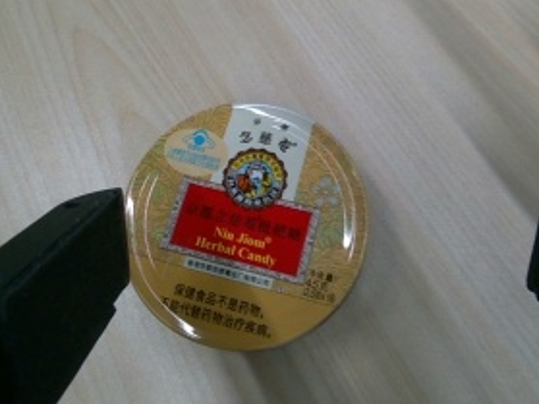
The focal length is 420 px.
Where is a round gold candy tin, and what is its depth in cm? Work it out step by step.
Pixel: (248, 219)
Edge pixels: (246, 105), (246, 348)
Size in the image = 348 - 105 = 243 px
Actual size: about 6.7 cm
Depth = focal length * actual size / size in the image = 420 * 6.7 / 243 = 11.6 cm
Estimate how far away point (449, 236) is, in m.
0.14
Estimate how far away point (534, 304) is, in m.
0.13
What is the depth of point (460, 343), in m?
0.13
